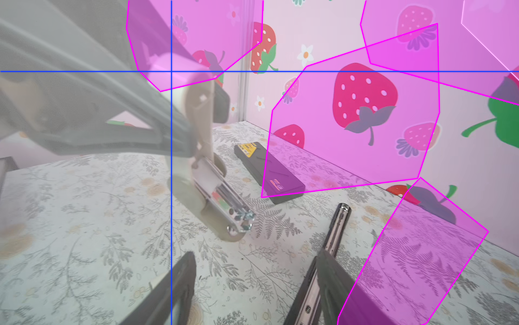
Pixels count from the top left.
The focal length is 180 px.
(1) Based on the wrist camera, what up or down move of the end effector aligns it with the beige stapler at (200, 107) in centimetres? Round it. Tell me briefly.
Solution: Just 7cm up.
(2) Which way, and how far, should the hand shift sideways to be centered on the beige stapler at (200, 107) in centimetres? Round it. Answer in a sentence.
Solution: It's 2cm left.
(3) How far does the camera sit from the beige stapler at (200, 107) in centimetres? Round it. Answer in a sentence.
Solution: Its depth is about 8cm.
